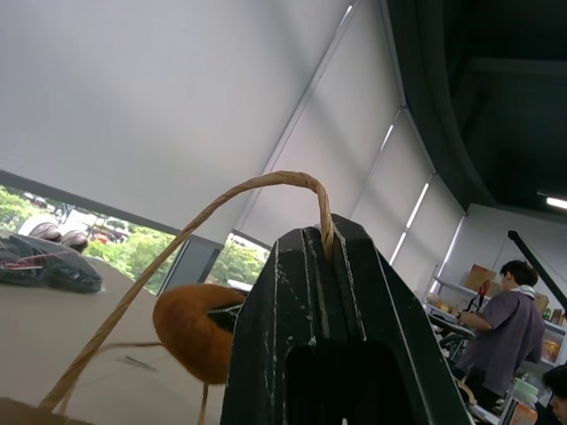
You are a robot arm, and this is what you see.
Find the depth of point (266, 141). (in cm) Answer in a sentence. The distance between the lens and point (266, 141) is 173.0 cm.
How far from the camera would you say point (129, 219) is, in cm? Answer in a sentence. Point (129, 219) is at a depth of 121.0 cm.
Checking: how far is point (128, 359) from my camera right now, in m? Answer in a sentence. The z-distance from the camera to point (128, 359) is 0.496 m.
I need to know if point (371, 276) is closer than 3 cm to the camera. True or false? false
